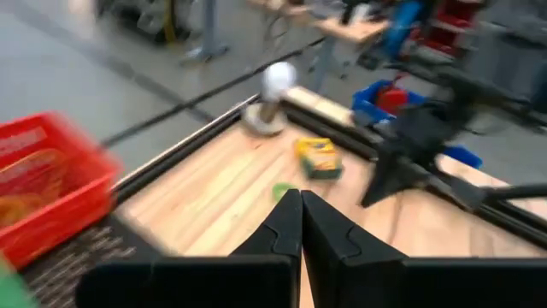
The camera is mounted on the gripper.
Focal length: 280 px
Query: Does the camera see point (215, 128) from a shorter distance than point (252, 192)?
Result: no
Query: Compared with point (232, 212), is point (340, 249) farther from the camera?
Result: no
Query: In terms of distance from the camera, by what margin does point (340, 127) exceed point (436, 198), in inches?
Result: 3.6 inches
Query: Please tell me the depth of point (273, 146) as seen from the camera. (in inches)
Result: 23.8 inches
